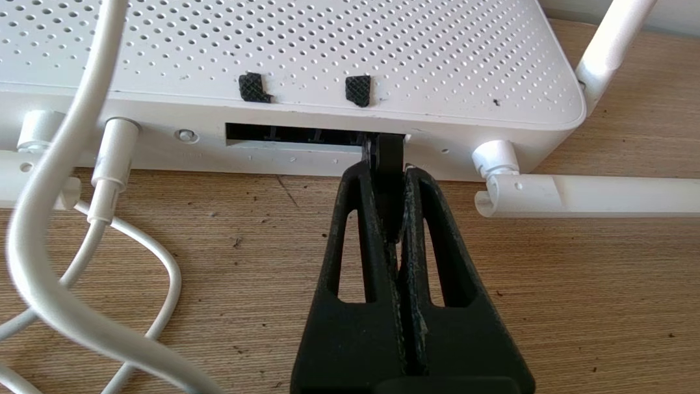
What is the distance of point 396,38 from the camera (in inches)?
5.56

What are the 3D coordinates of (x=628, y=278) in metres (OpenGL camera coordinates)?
(0.101, -0.030, -0.153)

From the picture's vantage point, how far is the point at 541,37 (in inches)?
6.25

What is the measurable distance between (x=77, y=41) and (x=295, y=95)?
0.06m

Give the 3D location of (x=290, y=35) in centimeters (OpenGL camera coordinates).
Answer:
(-1.9, 5.0, -13.0)

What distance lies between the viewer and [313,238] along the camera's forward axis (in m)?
0.14

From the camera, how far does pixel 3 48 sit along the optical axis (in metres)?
0.11

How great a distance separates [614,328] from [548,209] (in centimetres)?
4.8

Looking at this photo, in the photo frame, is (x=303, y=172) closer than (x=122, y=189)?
No

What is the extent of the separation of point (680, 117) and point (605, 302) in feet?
0.41

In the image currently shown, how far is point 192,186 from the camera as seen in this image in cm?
13.8

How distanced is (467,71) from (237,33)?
0.245ft

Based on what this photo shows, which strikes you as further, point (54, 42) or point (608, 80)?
point (608, 80)

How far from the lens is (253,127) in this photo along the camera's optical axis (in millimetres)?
131

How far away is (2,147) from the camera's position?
0.410 ft

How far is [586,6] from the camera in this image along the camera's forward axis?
241mm

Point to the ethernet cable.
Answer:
(385, 154)

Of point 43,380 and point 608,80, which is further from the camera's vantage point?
point 608,80
